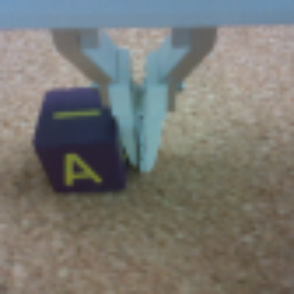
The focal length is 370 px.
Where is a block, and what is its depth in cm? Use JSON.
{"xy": [75, 141], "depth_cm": 14.5}
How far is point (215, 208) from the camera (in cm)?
17.0
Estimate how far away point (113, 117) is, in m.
0.16
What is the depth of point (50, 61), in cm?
24.1
